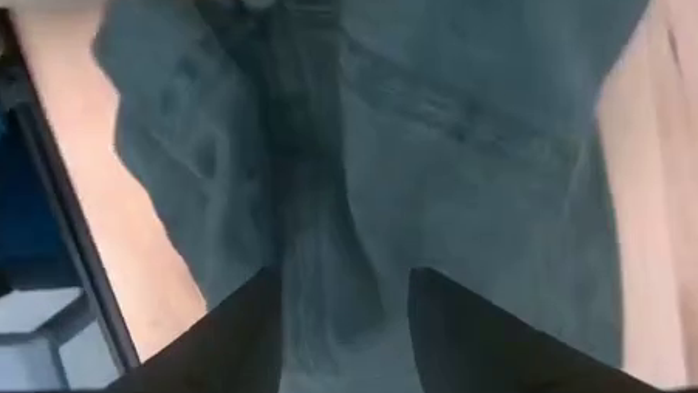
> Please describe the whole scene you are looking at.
A crumpled, dark grey-green fabric item with visible seams and folds lies on a light, wooden-looking surface. My two dark gripper fingers reach in from the bottom, and a dark edge with blue and pale areas beyond it shows on the left. The view is rather blurry.
> Could you estimate how far point (x=534, y=25) is from the camera? Round it. Tell me briefly.
The z-distance from the camera to point (x=534, y=25) is 15 cm.
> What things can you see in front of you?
I can see a dark grey-green fabric item, a light wooden-looking surface, my two dark gripper fingers, and some dark, blue and pale shapes at the left edge.
> How far away from the viewer does the point @ (x=432, y=123) sit? Round it. Tell me briefly.
Measured from the camera, the point @ (x=432, y=123) is 16 cm away.
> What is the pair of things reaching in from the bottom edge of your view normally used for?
They are normally used for grasping and holding objects.
> What depth would a depth sensor at the camera report for point (x=84, y=110)? Round it. Tell me briefly.
Point (x=84, y=110) lies at roughly 22 cm from the camera.
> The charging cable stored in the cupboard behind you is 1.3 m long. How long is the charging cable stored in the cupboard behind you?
The charging cable is 1.3 m long.
